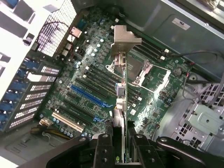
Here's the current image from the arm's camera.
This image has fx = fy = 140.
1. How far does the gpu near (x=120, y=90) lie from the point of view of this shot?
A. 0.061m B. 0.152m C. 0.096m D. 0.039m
B
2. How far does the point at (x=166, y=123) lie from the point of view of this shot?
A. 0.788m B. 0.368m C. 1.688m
B
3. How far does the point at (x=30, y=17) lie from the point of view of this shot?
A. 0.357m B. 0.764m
A
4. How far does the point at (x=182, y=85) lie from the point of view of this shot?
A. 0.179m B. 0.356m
B
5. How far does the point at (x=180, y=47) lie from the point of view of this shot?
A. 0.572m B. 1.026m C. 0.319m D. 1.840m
C
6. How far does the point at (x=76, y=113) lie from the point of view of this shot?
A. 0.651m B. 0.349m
B
